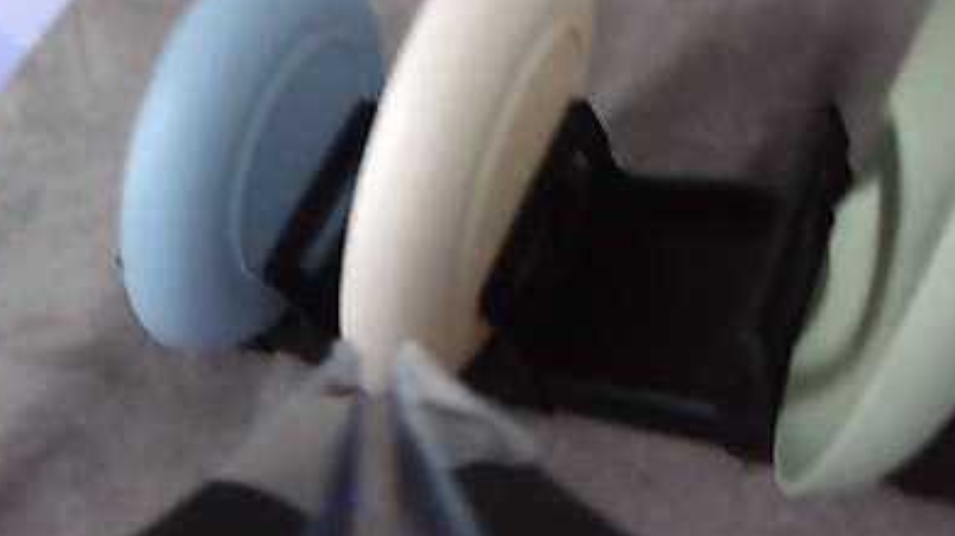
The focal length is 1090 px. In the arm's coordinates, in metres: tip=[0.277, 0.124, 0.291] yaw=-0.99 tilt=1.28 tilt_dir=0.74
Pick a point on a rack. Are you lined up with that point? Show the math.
Rack: at (678, 293)
Spot straight below the gripper: below the image
Error right in the image ≈ 0.007 m
Error up in the image ≈ 0.232 m
Image right, in the arm's axes = (cos(yaw), sin(yaw)) = (cos(-0.99), sin(-0.99)) = (0.549, -0.836)
Image up, in the arm's axes = (-sin(yaw), cos(yaw)) = (0.836, 0.549)
Move = error right · image right + error up · image up = 0.007 · (0.549, -0.836) + 0.232 · (0.836, 0.549) = (0.198, 0.122) m
Goal = tip + move = (0.277, 0.124) + (0.198, 0.122) = (0.475, 0.246) m
Length of the move = √(0.198² + 0.122²) = 0.233 m
Lined up (within 0.02 m)? 0.233 ≥ 0.02, so no
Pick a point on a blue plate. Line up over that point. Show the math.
Blue plate: at (222, 159)
Spot straight below the gripper: below the image
Error right in the image ≈ -0.137 m
Error up in the image ≈ 0.259 m
Image right, in the arm's axes = (cos(yaw), sin(yaw)) = (cos(-0.99), sin(-0.99)) = (0.549, -0.836)
Image up, in the arm's axes = (-sin(yaw), cos(yaw)) = (0.836, 0.549)
Move = error right · image right + error up · image up = -0.137 · (0.549, -0.836) + 0.259 · (0.836, 0.549) = (0.141, 0.257) m
Goal = tip + move = (0.277, 0.124) + (0.141, 0.257) = (0.418, 0.381) m
Length of the move = √(0.141² + 0.257²) = 0.293 m
Lined up before moving (within 0.02 m)? 0.293 ≥ 0.02, so no
